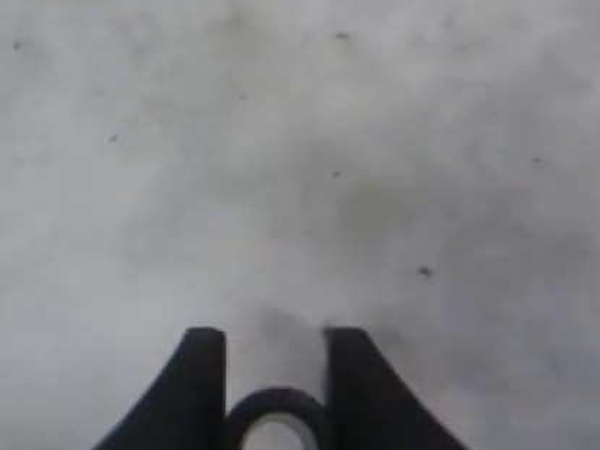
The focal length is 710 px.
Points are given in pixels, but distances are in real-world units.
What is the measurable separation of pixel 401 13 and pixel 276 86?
2.8 cm

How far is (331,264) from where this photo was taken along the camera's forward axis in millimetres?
143

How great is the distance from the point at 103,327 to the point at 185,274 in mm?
19

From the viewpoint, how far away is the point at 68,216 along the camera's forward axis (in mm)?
137

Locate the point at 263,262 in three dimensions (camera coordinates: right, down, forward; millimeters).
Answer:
(-7, 7, 141)

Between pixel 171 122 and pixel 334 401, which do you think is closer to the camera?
pixel 334 401

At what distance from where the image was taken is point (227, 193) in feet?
0.456

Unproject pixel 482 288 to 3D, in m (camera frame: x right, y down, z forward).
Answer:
(0.037, 0.013, 0.146)

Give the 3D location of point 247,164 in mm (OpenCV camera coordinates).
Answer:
(-10, -12, 139)

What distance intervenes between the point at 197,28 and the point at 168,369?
6.7 centimetres

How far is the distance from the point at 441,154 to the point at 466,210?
0.012 m

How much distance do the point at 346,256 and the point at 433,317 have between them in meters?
0.022

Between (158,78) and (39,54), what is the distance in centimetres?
2.3

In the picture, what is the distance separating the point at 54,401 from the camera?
0.141m

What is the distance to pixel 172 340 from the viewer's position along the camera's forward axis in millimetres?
142

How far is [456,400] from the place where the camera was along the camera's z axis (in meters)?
0.148

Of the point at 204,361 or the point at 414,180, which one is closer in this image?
the point at 204,361

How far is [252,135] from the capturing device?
0.453ft

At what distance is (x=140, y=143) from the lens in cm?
13.7

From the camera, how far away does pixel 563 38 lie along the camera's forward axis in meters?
0.142

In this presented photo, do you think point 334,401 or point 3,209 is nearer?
point 334,401
